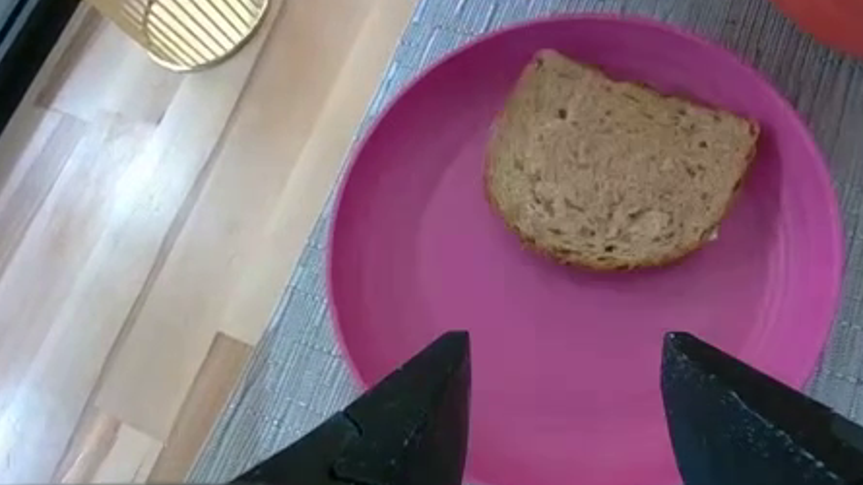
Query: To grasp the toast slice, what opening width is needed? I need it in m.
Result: It measures about 0.098 m.
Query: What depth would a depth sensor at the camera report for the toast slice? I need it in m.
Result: The depth is 0.247 m.
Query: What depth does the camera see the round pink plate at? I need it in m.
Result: I'd say 0.256 m.
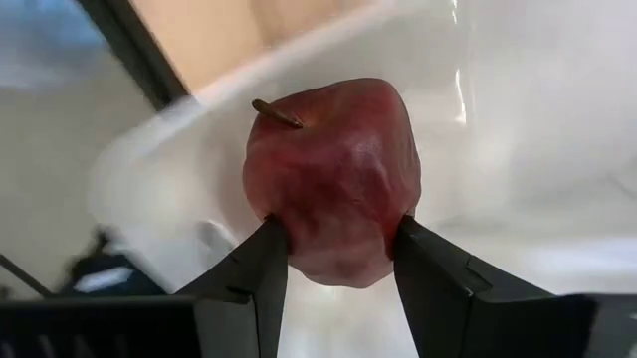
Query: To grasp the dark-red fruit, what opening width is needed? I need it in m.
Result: It measures about 0.058 m.
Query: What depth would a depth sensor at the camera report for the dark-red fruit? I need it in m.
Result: The depth is 0.092 m.
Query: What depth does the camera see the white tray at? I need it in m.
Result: I'd say 0.152 m.
